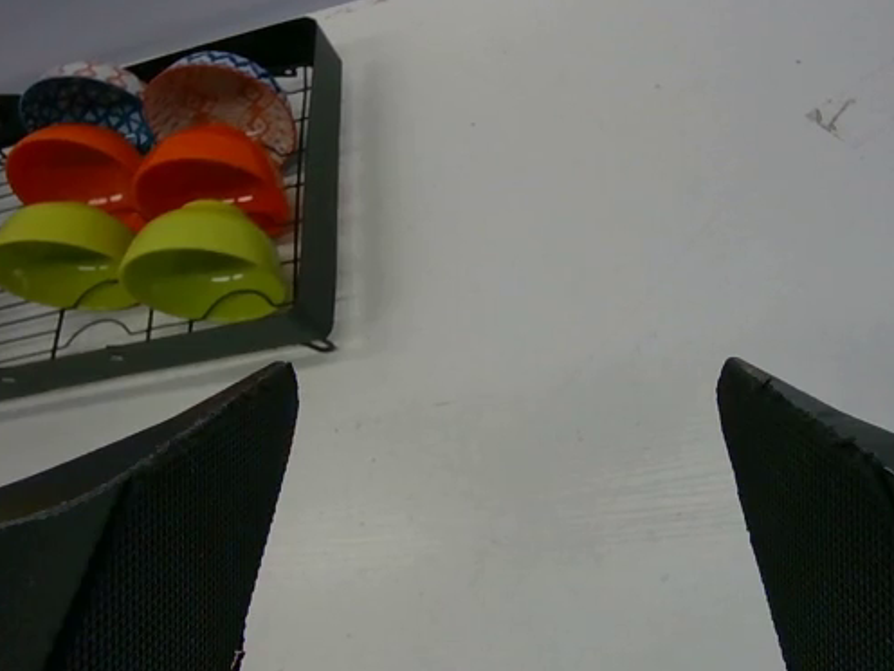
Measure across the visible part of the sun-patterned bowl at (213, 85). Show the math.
Real span ≈ 10.9 cm
Edge pixels: (148, 86), (293, 116)
Apparent span = √((293 − 148)² + (116 − 86)²) = 148 px
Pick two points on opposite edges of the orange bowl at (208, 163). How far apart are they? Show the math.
Real span ≈ 9.6 cm
Edge pixels: (141, 164), (282, 184)
Apparent span = √((282 − 141)² + (184 − 164)²) = 142 px
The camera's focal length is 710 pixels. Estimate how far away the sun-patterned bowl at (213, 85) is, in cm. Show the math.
Distance from the camera = focal length × real span ÷ apparent span = 710 × 10.9 ÷ 148 = 52.3 cm
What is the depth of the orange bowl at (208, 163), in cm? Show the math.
Distance from the camera = focal length × real span ÷ apparent span = 710 × 9.6 ÷ 142 = 48.0 cm
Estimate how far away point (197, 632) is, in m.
0.103
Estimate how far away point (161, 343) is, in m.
0.489
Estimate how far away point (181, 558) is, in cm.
9.8
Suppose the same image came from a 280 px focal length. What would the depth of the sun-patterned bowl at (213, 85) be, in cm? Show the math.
Distance from the camera = focal length × real span ÷ apparent span = 280 × 10.9 ÷ 148 = 20.6 cm
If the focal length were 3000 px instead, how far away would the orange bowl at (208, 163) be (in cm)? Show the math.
Distance from the camera = focal length × real span ÷ apparent span = 3000 × 9.6 ÷ 142 = 202.8 cm
